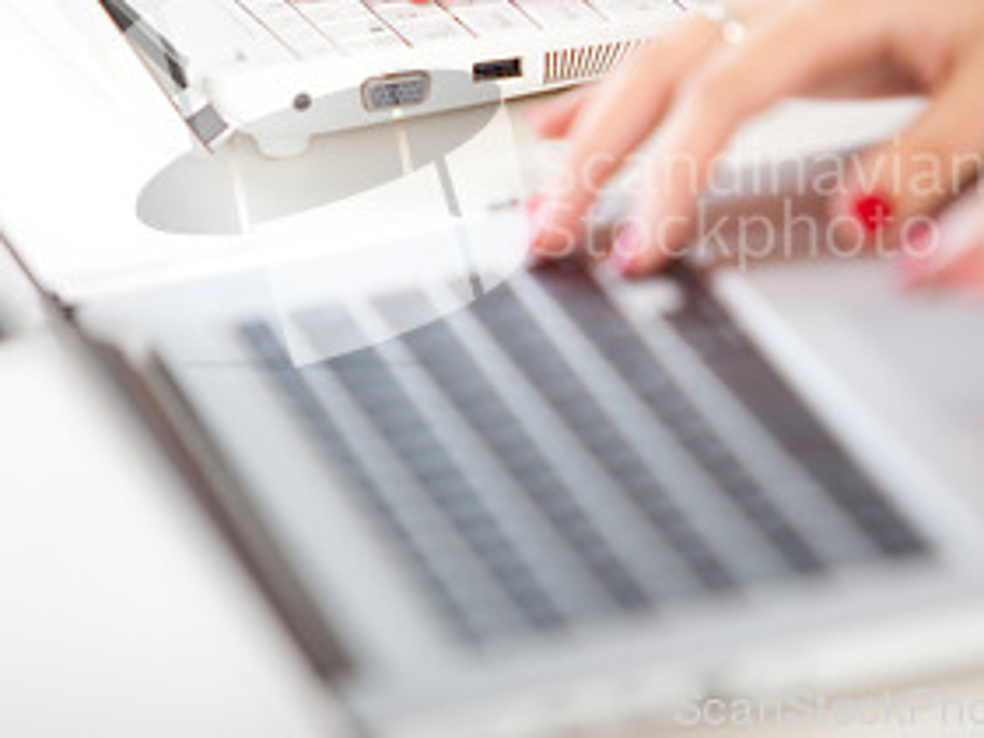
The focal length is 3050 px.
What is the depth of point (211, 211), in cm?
74.1
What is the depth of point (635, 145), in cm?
70.5
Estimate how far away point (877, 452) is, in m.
0.63
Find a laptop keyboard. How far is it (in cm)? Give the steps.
Position in the image: (576, 449)
Endpoints: (246, 358), (926, 547)
Size in pixels = √((926 − 246)² + (547 − 358)²) = 706 px
Real size ≈ 14.6 cm
Depth = focal length × real size ÷ size in pixels = 3050 × 14.6 ÷ 706 = 63.1 cm
